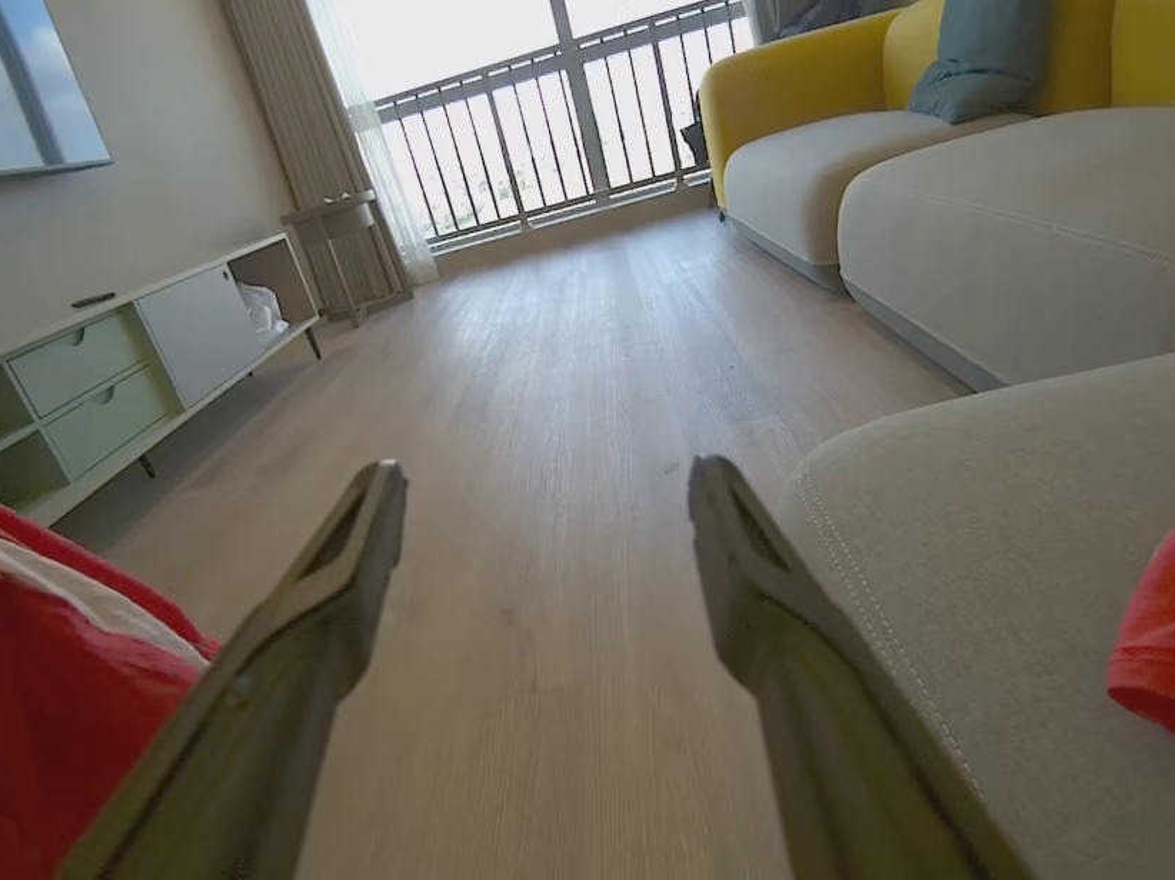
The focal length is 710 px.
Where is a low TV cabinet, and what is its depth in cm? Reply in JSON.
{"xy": [99, 379], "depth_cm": 157.9}
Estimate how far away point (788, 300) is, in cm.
178.9
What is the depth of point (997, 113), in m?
1.51
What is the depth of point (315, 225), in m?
3.11
